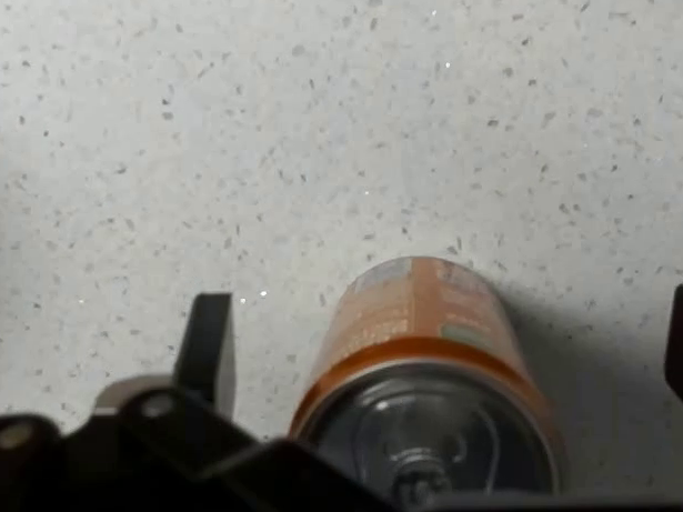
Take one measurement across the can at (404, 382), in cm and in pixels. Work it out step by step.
Actual size: about 4.8 cm
Edge pixels: (306, 393), (528, 369)
Size in the image = sqrt((528 - 306)^2 + (393 - 369)^2) = 223 px
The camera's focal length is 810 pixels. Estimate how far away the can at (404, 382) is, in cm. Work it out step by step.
Depth = focal length * actual size / size in the image = 810 * 4.8 / 223 = 17.4 cm
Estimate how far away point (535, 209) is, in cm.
25.5
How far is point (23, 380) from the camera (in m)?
0.28
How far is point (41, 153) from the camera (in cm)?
27.0
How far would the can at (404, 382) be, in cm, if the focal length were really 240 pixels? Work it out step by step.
Depth = focal length * actual size / size in the image = 240 * 4.8 / 223 = 5.2 cm
